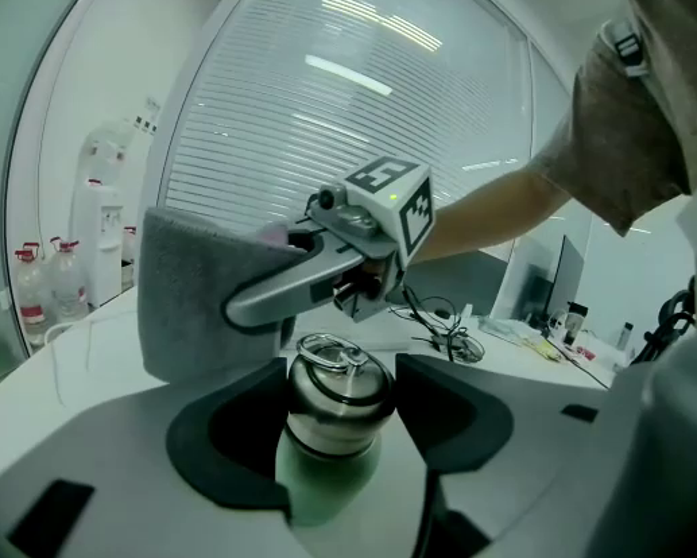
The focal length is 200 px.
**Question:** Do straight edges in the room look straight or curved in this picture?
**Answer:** Curved, from wide-angle lens distortion

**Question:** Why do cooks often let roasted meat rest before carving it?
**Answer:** Resting helps the meat hold on to its juices when it is cut.

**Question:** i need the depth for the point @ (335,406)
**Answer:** Around 7.4 cm

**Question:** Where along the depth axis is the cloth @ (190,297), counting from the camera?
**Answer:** Around 10.7 cm

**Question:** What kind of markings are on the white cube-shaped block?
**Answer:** Black-and-white square marker patterns

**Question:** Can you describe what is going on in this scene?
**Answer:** In a bright office-like room, a container with a shiny metal top and a ring on it sits between the dark jaws of a gripper above a white table. A person's arm reaches in from the right with another gripping device, which is next to a grey cloth. Large water jugs stand on the left, and cables and assorted items lie on the table behind.

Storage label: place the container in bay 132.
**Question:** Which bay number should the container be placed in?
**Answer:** Bay 132

